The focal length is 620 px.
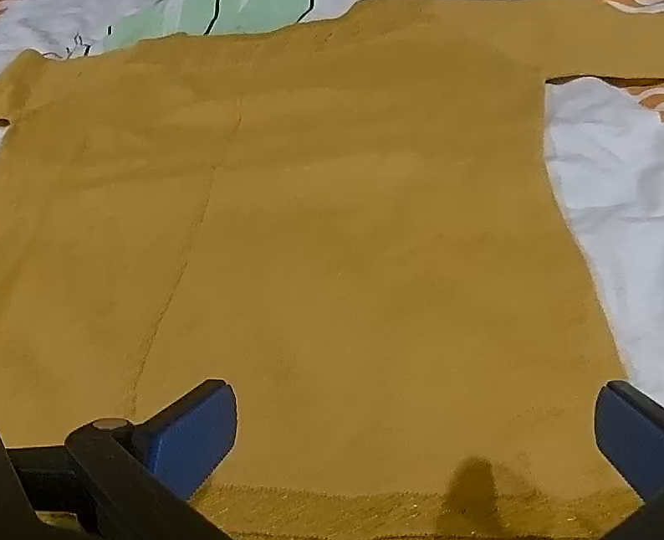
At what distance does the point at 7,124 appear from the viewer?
46.5 cm

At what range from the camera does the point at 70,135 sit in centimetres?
43.3

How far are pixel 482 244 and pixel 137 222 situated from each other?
185mm

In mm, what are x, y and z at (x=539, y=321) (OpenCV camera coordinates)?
(82, 21, 238)

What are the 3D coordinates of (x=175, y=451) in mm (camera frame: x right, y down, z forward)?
(-28, 31, 104)

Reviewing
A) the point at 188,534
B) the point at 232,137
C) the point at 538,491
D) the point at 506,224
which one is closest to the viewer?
the point at 188,534

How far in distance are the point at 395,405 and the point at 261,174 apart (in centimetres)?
17.1

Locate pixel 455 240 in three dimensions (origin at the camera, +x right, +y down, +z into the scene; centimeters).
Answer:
(5.5, -1.3, 27.8)

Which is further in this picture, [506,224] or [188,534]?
[506,224]

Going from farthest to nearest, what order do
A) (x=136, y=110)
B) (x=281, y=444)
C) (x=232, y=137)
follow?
(x=136, y=110) → (x=232, y=137) → (x=281, y=444)

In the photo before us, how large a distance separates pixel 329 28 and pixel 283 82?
0.10 m

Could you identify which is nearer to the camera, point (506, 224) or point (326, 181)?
point (506, 224)

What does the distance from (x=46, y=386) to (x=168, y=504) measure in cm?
21.5

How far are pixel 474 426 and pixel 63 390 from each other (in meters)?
0.17

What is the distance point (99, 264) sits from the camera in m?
0.31

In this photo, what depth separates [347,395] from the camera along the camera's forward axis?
8.97 inches

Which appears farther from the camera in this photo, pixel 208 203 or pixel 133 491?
pixel 208 203

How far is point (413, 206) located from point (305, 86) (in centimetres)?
15.9

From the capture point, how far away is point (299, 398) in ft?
0.76

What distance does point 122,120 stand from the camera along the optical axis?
43.7 cm

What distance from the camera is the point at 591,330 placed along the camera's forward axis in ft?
0.76

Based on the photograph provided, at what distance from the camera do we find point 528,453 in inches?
7.80

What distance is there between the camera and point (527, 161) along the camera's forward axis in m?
0.32
